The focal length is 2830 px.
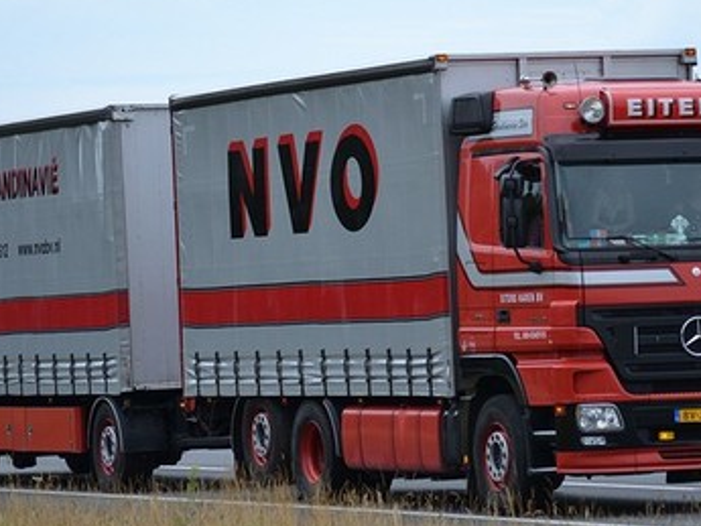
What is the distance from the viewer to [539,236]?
71.7ft

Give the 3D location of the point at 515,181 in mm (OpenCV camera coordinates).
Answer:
(1264, -624, 21746)

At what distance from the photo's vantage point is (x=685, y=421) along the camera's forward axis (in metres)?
22.0

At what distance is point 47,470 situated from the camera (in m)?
36.2

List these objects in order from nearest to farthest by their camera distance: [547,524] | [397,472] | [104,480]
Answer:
[547,524] < [397,472] < [104,480]

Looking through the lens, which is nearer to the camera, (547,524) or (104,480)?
(547,524)

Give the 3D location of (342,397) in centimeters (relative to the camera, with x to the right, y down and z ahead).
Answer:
(-7, 118, 2495)

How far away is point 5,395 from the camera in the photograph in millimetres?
31051

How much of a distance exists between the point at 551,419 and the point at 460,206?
6.36 feet

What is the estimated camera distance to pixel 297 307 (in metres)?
25.5

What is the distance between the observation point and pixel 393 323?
2391 centimetres

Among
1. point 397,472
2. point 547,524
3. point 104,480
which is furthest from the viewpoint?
point 104,480

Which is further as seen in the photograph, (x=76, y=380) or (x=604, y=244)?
(x=76, y=380)

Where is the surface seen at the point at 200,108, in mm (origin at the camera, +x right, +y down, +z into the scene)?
(-1445, -1484, 27247)

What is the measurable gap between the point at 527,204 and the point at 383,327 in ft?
8.65

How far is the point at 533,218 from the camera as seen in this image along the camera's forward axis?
21902 millimetres

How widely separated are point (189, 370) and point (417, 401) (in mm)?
4162

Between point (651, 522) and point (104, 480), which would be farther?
point (104, 480)

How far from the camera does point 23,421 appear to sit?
1201 inches

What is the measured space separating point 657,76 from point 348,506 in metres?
4.42

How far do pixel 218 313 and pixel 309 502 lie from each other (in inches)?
106

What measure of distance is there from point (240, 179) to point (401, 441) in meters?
3.81

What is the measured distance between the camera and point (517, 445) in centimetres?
2228
